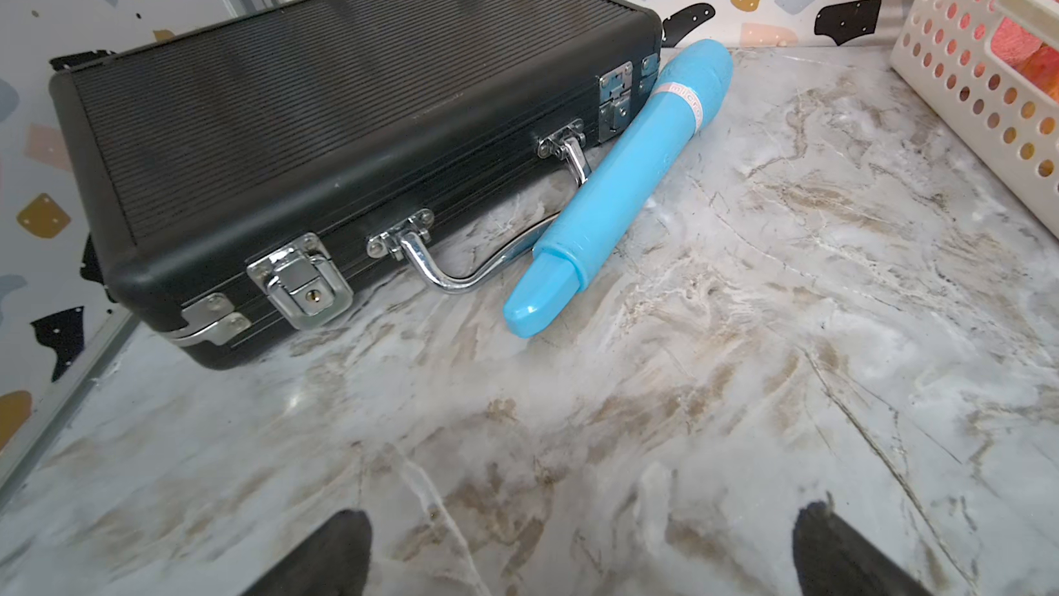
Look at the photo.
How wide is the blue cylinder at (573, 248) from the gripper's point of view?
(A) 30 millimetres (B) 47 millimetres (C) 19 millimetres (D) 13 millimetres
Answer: A
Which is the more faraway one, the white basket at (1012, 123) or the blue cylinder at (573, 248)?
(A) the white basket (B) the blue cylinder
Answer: A
